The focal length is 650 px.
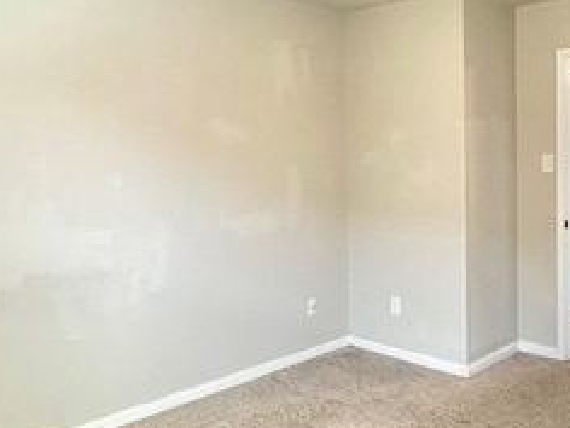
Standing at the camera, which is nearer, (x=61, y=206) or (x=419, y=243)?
(x=61, y=206)

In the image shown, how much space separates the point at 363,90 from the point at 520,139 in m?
1.17

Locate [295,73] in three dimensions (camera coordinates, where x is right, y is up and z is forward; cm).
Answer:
(9, 96, 436)

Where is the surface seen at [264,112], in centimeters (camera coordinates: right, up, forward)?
(-11, 66, 421)

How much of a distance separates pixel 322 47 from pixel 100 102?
1.68 metres

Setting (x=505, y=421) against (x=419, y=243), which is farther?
(x=419, y=243)

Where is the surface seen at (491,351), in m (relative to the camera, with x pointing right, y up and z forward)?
(1.41, -0.92, 4.31)

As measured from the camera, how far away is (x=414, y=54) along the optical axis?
4.19 meters

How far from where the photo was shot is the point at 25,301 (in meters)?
3.33

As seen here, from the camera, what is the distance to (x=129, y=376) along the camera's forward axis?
372 centimetres

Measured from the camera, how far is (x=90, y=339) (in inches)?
140

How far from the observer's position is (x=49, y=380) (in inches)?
135

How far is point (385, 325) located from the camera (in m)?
4.60

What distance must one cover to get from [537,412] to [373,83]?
2356 mm

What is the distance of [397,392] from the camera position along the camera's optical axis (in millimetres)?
3908

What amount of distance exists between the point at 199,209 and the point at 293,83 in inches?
43.0

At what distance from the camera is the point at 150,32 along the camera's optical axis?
365cm

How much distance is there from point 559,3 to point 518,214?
1485 mm

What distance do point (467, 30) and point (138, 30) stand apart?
6.49ft

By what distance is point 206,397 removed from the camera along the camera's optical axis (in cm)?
400

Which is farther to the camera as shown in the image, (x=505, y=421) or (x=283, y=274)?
(x=283, y=274)
